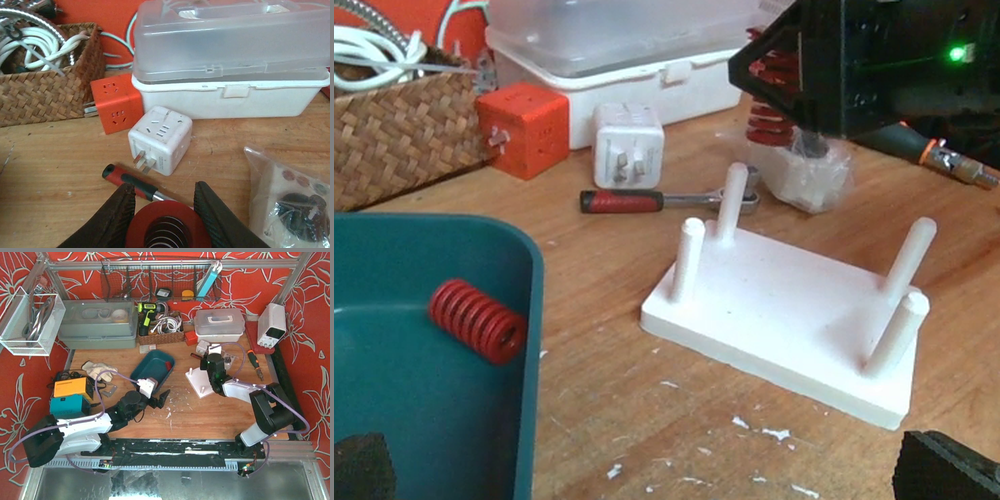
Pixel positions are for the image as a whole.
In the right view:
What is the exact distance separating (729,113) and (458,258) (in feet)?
1.332

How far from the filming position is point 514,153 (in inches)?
17.56

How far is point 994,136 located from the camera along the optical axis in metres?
0.627

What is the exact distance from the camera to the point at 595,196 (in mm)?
417

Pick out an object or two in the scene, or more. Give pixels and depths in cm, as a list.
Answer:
- table (643,415): 27.8 cm

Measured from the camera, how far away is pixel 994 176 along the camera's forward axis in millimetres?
531

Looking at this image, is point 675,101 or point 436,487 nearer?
point 436,487

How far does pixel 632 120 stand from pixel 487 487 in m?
0.304

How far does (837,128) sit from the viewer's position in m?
0.253

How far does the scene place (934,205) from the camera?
49.9 cm

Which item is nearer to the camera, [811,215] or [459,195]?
[459,195]

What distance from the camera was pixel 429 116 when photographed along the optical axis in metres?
0.392

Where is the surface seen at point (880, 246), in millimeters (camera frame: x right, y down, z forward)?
(172, -2, 434)

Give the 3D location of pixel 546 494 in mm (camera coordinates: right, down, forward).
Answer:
(-56, 113, 237)

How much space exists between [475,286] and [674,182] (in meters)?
0.226

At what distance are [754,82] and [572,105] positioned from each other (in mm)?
211

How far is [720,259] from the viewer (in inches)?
14.54

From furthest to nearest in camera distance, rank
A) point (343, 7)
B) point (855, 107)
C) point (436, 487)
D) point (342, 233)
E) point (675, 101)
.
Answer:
point (675, 101) → point (343, 7) → point (342, 233) → point (855, 107) → point (436, 487)
